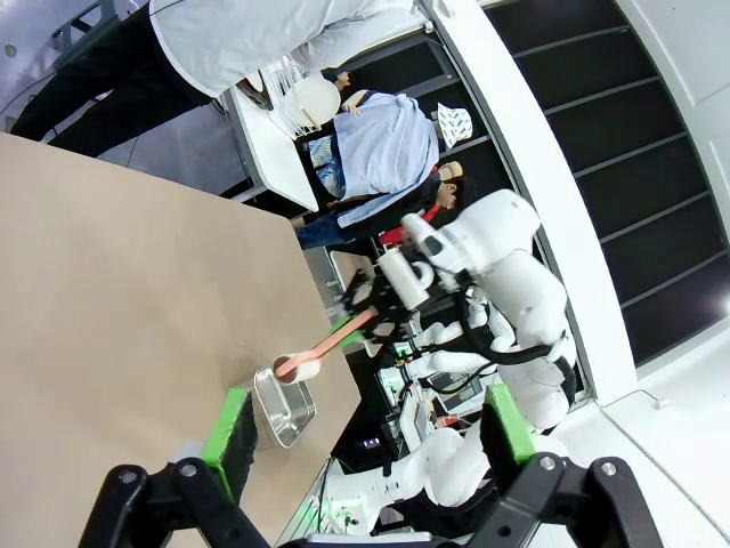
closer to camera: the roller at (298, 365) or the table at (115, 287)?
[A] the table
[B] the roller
A
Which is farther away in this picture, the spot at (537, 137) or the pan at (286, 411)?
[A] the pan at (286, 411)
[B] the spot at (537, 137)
B
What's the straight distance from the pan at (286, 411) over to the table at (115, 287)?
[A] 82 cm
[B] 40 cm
B
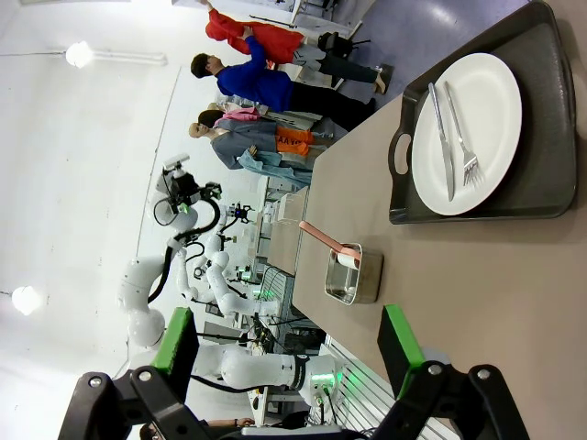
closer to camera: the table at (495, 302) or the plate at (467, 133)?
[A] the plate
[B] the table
B
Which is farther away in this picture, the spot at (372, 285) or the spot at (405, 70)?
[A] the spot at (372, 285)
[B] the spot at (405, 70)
B
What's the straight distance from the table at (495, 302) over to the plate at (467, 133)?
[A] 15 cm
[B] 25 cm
B
